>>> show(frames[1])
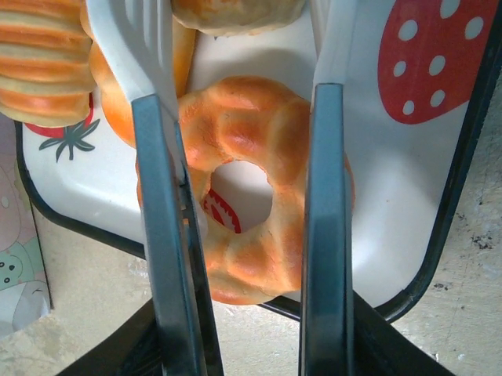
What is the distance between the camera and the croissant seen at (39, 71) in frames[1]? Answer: about 16.5cm
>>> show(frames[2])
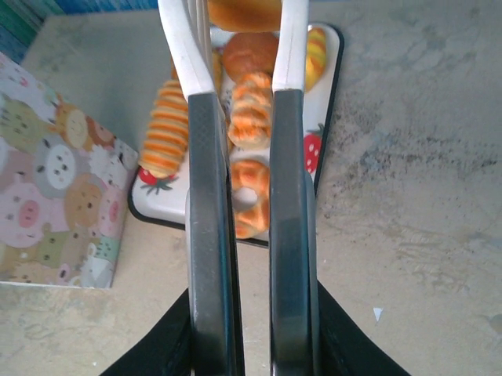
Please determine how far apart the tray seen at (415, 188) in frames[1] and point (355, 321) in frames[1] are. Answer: about 7.8cm
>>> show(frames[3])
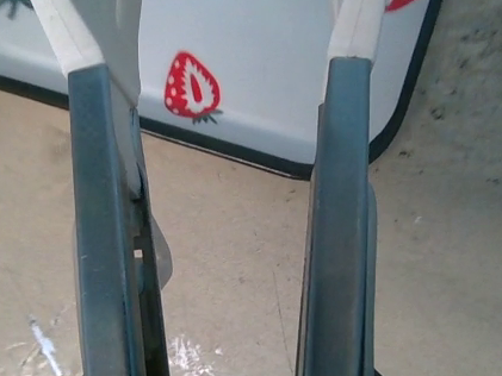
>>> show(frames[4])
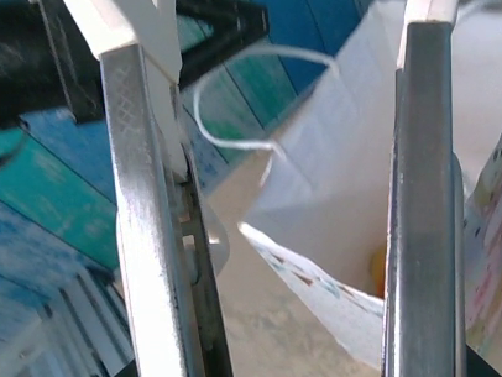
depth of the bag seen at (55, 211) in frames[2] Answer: about 33.7cm
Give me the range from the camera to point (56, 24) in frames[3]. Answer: about 7.7cm
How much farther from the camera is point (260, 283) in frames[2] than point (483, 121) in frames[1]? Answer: 26.2cm
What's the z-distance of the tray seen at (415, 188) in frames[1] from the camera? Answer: about 12.8cm
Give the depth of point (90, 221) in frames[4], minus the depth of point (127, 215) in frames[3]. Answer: 62.5cm
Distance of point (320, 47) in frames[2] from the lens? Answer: about 43.2cm
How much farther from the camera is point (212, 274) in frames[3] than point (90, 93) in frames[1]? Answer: 4.7cm
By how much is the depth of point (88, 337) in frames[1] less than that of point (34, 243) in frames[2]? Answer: 6.3cm
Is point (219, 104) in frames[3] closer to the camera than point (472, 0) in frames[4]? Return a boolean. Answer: true
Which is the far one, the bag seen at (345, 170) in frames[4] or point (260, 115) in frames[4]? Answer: point (260, 115) in frames[4]
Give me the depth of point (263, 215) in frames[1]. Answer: about 16.1cm
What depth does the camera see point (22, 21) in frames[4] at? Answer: about 22.3cm
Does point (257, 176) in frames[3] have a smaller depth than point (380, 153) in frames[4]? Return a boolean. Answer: true
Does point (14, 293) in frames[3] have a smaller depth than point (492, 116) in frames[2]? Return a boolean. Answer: true
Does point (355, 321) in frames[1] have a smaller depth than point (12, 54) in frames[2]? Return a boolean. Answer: true
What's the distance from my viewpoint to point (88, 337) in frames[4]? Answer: about 65.7cm
